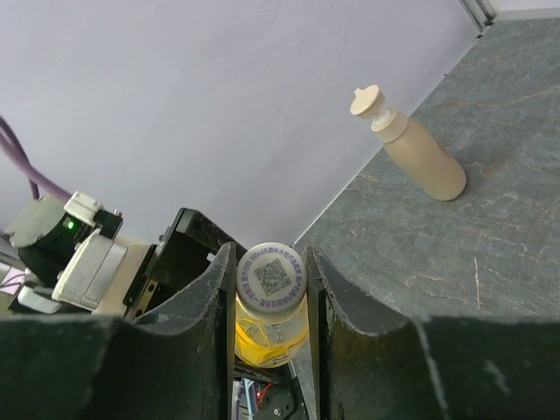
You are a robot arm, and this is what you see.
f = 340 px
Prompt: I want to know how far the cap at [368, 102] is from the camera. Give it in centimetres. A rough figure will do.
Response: 44

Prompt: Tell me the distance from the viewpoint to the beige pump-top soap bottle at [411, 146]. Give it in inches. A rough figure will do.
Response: 18

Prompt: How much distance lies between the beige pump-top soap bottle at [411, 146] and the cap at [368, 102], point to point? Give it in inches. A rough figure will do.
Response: 3

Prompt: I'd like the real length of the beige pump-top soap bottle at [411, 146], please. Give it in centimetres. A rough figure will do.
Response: 21

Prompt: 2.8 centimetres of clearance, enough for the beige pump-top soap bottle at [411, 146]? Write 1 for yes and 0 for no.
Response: 0

